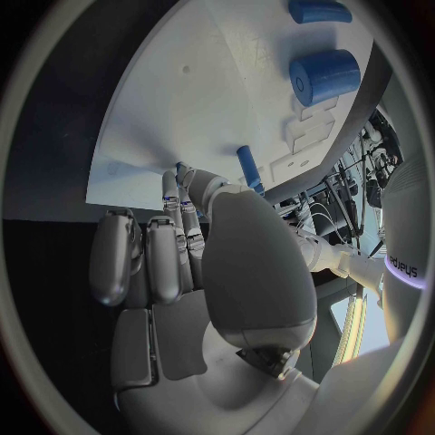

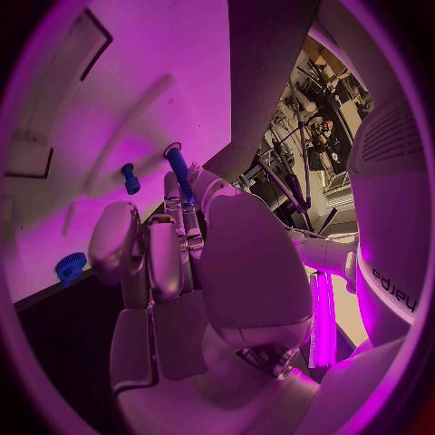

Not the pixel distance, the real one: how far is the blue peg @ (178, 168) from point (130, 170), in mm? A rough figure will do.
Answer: 48 millimeters
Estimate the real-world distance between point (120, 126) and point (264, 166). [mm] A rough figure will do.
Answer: 597 millimeters
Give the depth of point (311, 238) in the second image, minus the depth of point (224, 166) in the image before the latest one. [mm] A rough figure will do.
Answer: 189 millimeters
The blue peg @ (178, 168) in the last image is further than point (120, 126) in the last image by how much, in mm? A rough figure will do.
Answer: 59 millimeters
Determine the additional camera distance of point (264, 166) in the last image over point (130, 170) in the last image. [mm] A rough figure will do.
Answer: 454 millimeters
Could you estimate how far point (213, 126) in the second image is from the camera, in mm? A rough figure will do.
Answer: 148 millimeters
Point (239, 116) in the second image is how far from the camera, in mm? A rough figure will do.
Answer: 164 millimeters
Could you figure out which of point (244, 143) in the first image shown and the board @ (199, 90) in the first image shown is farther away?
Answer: Point (244, 143) in the first image shown
